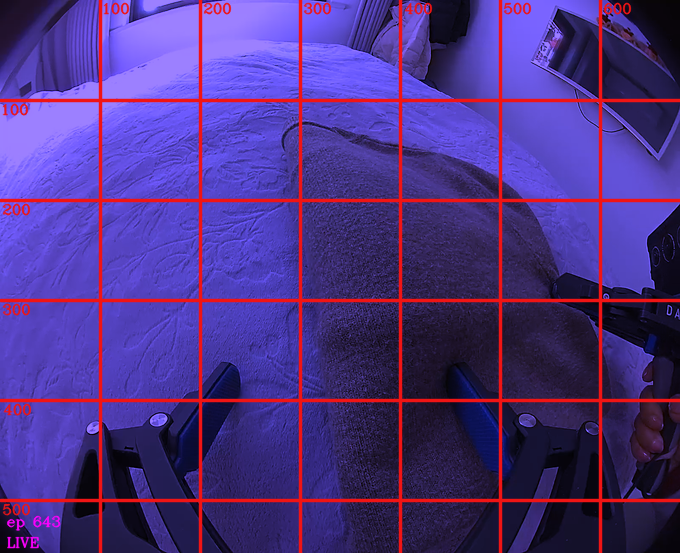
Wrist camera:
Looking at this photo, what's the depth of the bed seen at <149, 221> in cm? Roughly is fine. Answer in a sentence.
The z-distance from the camera to the bed seen at <149, 221> is 14 cm.
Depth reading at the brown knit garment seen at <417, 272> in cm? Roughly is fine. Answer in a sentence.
Looking through the camera, the brown knit garment seen at <417, 272> is about 11 cm away.
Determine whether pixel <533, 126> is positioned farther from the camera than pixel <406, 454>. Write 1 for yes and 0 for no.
1
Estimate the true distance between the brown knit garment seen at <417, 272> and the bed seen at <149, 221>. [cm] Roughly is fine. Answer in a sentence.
A string stretched from the brown knit garment seen at <417, 272> to the bed seen at <149, 221> would measure 18 cm.
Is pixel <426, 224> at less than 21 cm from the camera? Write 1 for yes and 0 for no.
1
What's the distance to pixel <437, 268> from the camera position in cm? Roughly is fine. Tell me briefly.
Along the camera's viewing axis, pixel <437, 268> is 11 cm out.
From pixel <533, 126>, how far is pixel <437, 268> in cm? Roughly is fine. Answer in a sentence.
A straight line from pixel <533, 126> to pixel <437, 268> would be 130 cm long.
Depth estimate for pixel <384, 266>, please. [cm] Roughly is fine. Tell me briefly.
Pixel <384, 266> appears at a camera distance of 11 cm.
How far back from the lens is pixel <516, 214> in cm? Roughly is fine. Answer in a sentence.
Seen from the camera, pixel <516, 214> lies at a depth of 19 cm.
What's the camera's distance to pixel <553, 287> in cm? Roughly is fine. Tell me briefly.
Pixel <553, 287> is at a depth of 15 cm.
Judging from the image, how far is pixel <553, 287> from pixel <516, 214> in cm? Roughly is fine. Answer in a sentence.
The direct distance between pixel <553, 287> and pixel <516, 214> works out to 8 cm.
